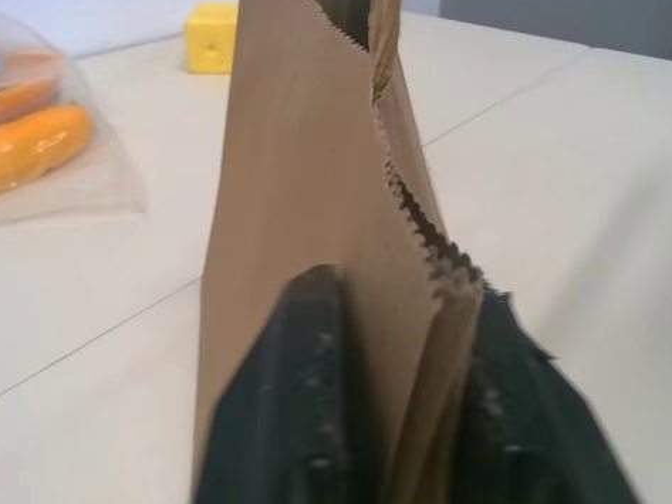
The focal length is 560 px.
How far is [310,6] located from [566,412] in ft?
0.307

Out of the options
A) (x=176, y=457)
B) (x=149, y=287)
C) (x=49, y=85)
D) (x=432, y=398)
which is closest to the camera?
(x=432, y=398)

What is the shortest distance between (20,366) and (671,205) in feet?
1.214

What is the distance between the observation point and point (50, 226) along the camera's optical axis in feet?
1.073

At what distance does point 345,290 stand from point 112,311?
0.717 feet

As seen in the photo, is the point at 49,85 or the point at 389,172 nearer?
the point at 389,172

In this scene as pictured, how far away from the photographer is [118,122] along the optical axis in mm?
445

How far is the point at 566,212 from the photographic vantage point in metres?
0.341

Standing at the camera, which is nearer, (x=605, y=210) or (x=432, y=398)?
(x=432, y=398)

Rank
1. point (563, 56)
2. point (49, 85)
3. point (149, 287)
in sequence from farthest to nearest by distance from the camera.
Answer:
point (563, 56)
point (49, 85)
point (149, 287)

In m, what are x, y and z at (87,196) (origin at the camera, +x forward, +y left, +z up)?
(0.353, 0.158, 0.035)

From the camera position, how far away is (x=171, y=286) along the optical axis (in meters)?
0.284

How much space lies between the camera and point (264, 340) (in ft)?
0.217

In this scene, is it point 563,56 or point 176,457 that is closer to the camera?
point 176,457

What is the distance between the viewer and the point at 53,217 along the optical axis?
33.4 cm

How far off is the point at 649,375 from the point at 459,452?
0.218 metres

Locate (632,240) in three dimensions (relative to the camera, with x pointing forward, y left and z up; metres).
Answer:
(0.316, -0.169, 0.007)

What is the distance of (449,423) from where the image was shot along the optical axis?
0.063 metres

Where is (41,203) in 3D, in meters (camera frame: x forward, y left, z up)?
(0.345, 0.183, 0.030)

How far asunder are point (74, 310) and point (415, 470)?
9.68 inches

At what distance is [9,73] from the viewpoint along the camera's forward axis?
0.398 meters

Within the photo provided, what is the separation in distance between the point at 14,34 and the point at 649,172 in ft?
1.721

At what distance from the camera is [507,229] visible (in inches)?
12.76
